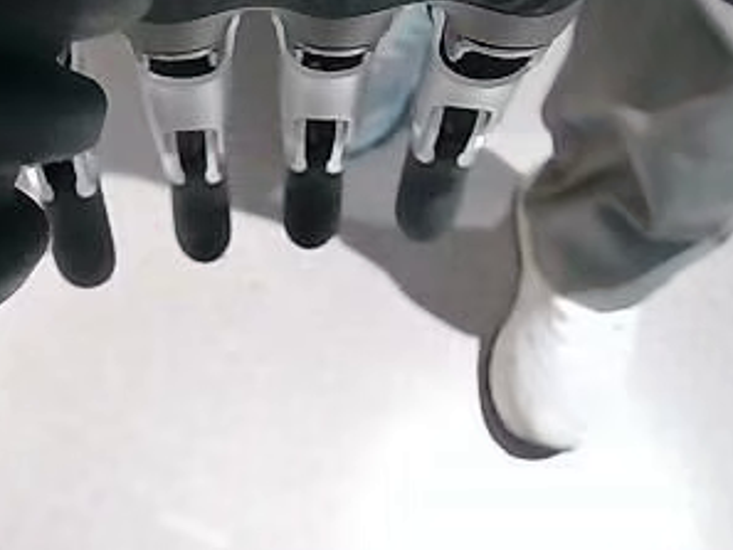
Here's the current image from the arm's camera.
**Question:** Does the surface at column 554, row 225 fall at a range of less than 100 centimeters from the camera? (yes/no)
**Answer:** Yes.

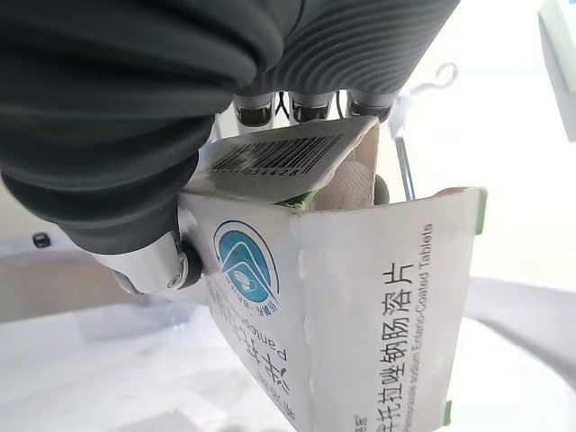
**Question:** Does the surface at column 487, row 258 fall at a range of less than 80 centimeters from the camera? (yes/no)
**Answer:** Yes.

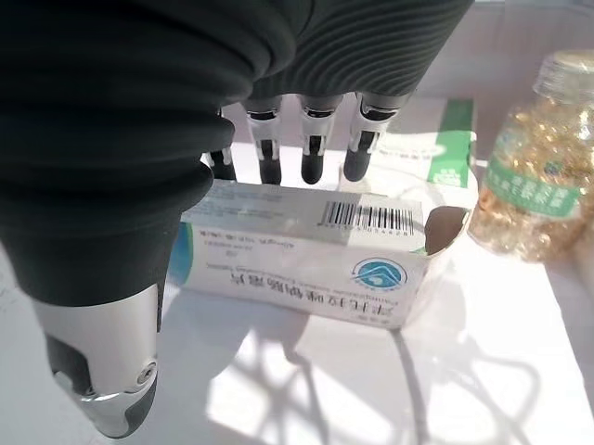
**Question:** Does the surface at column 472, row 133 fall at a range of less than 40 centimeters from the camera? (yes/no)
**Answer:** Yes.

